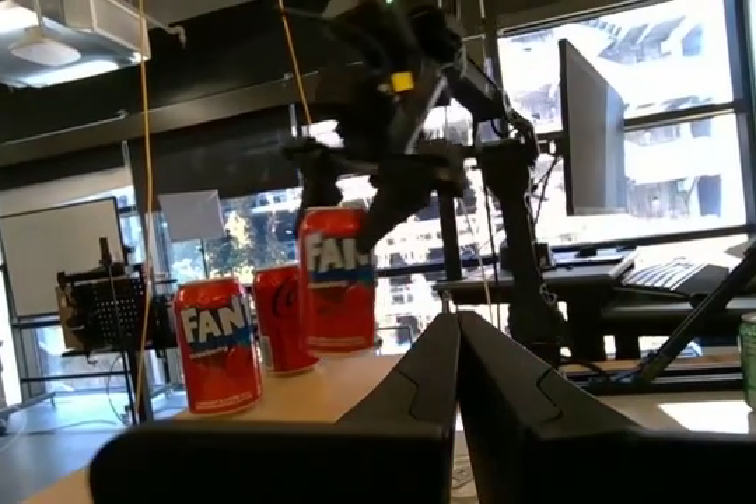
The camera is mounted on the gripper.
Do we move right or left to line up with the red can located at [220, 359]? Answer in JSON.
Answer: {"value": "left"}
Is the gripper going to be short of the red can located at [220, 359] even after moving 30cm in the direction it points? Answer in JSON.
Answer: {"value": false}
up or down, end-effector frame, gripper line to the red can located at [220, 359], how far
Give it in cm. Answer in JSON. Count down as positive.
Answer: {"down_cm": 16.3}
